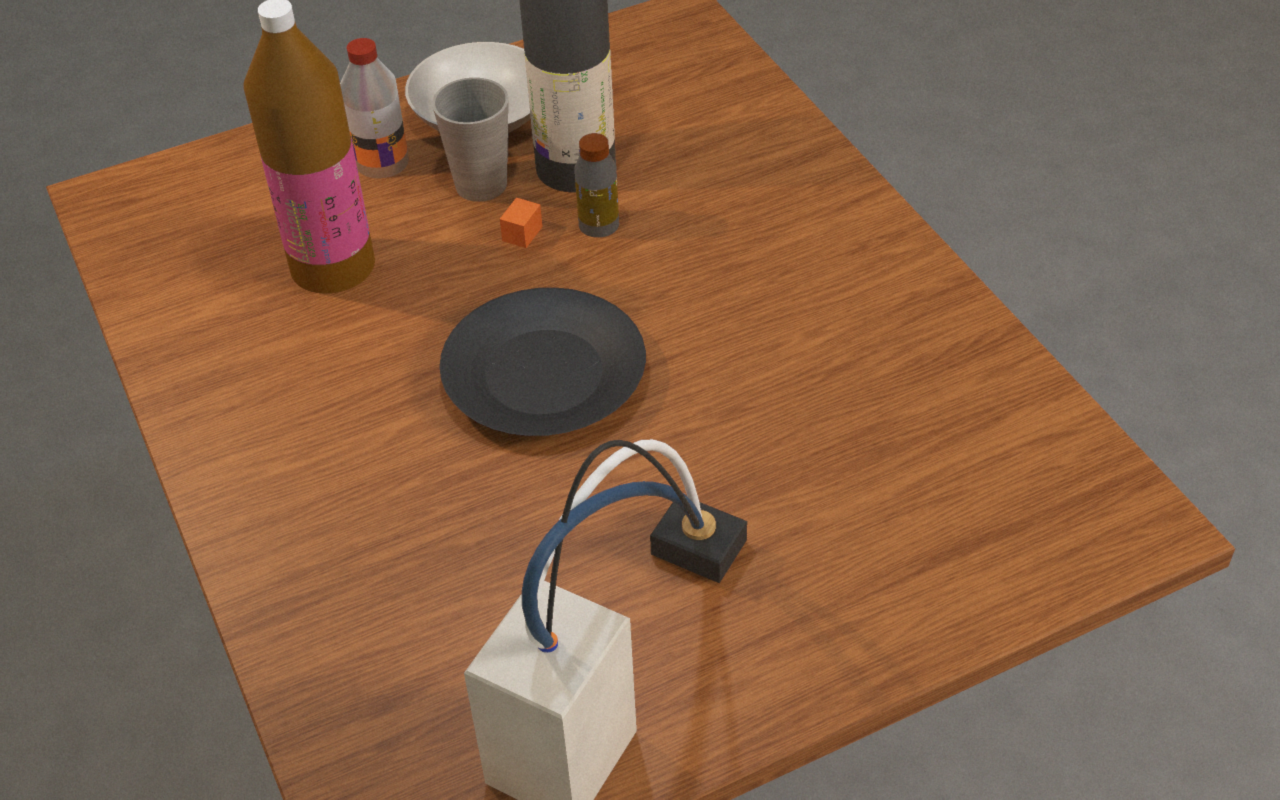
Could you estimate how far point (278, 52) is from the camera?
148.6 centimetres

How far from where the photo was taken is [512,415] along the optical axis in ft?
5.05

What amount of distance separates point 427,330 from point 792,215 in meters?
0.41

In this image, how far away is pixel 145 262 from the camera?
5.624 ft

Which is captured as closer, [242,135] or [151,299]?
[151,299]

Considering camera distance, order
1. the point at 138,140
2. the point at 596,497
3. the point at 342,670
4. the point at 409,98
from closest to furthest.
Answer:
the point at 596,497, the point at 342,670, the point at 409,98, the point at 138,140

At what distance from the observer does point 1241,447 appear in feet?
8.65

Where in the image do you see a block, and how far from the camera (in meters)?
(521,222), 1.693 meters

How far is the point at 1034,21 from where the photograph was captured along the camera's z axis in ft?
11.30

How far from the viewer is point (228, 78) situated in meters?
3.39

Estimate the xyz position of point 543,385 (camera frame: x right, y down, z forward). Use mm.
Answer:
(-92, -14, 1572)

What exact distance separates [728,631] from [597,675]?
0.23m

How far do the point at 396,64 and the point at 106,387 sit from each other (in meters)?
0.99

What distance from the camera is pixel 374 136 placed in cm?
175.4

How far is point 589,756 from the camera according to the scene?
48.31 inches

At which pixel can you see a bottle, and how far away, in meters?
(307,156), 1.545 meters

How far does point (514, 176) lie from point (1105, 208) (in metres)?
1.60

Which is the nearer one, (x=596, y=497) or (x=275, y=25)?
(x=596, y=497)

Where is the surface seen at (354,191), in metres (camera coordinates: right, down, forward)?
(-0.280, -0.205, 1.614)
